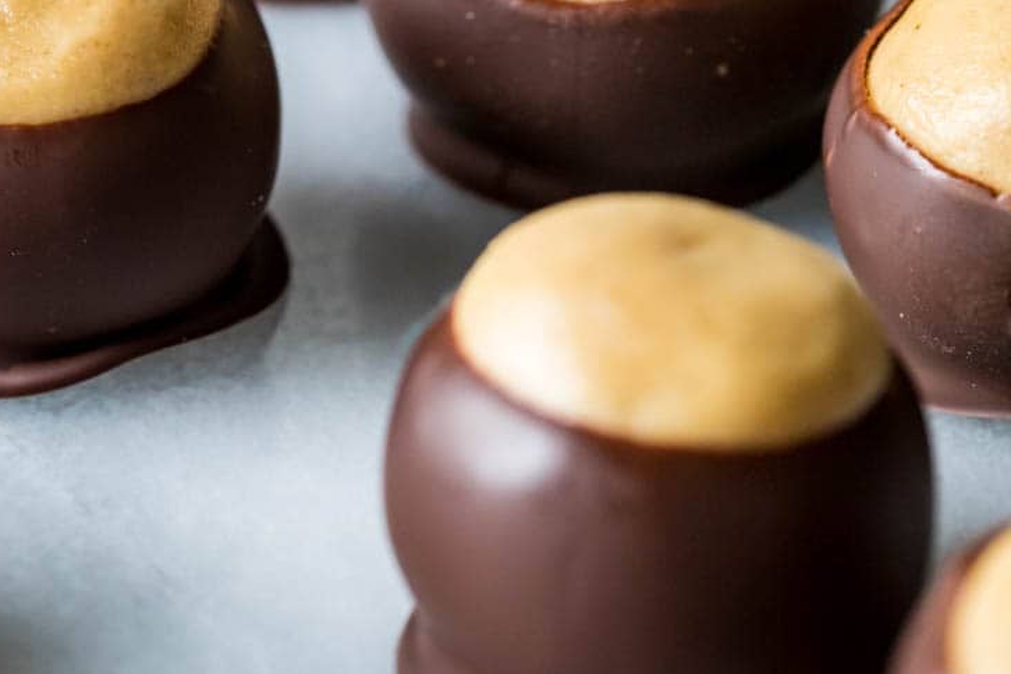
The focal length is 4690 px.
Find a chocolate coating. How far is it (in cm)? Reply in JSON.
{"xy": [651, 553], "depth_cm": 24.1}
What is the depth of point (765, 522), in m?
0.241
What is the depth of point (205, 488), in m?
0.272
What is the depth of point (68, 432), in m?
0.274
